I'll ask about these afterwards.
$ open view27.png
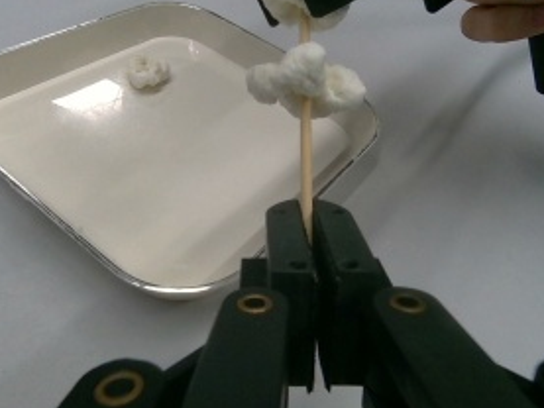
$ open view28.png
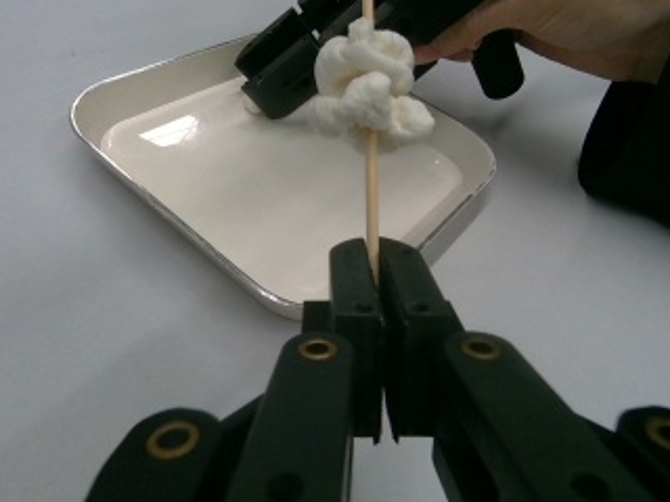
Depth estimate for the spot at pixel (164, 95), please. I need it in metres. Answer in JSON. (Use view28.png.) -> {"value_m": 0.217}
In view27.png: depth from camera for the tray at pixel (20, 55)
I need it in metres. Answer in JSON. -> {"value_m": 0.191}
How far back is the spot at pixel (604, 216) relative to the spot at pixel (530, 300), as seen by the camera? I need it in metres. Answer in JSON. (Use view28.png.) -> {"value_m": 0.050}
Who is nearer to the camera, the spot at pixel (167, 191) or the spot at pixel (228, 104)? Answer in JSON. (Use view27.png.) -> {"value": "spot at pixel (167, 191)"}
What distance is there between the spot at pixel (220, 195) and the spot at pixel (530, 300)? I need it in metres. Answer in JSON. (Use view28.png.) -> {"value_m": 0.137}
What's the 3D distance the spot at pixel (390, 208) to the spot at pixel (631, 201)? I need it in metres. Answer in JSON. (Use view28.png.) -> {"value_m": 0.141}
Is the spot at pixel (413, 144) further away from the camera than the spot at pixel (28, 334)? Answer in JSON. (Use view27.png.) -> {"value": true}
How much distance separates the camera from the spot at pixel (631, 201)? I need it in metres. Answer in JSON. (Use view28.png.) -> {"value_m": 0.248}
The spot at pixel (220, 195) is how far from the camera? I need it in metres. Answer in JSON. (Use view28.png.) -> {"value_m": 0.190}
